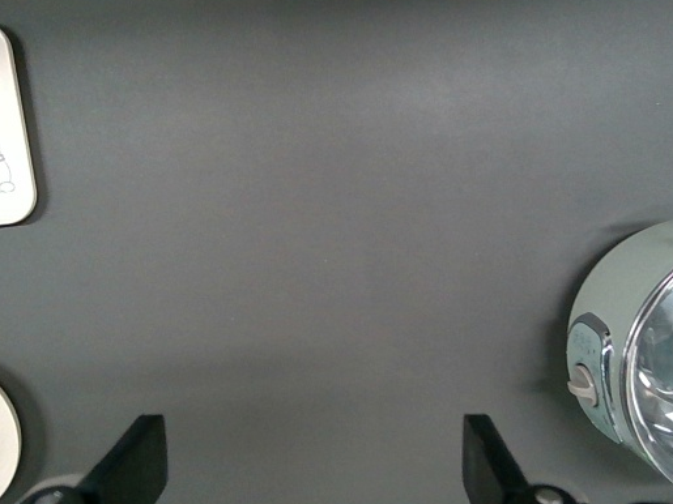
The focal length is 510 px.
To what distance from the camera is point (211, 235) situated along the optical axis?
1.846ft

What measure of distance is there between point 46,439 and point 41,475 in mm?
49

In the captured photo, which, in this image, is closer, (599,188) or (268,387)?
(599,188)

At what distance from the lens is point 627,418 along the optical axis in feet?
1.409

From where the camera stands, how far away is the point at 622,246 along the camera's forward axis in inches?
19.98

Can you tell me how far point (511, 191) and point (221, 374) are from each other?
0.381m

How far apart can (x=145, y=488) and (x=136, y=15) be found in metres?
0.541

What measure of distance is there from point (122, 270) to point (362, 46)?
0.363m

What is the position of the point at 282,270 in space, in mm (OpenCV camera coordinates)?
(-59, 21, 562)

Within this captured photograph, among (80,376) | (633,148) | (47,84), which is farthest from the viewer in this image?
(80,376)

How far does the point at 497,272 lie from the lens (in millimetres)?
547

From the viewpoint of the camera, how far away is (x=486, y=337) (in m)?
0.556

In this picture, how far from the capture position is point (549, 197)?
1.750ft

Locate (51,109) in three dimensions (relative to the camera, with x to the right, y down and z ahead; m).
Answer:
(-0.316, -0.159, 0.558)

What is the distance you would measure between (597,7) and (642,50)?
0.063 metres

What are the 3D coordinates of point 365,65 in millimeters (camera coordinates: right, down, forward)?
(30, -195, 530)

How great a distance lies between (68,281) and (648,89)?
66.4 centimetres

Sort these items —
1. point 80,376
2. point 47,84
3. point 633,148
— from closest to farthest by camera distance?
point 633,148 → point 47,84 → point 80,376

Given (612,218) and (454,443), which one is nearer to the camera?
(612,218)

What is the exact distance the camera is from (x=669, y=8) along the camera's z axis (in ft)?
1.655

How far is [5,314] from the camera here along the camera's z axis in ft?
1.938

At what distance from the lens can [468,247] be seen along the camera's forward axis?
54.5 cm
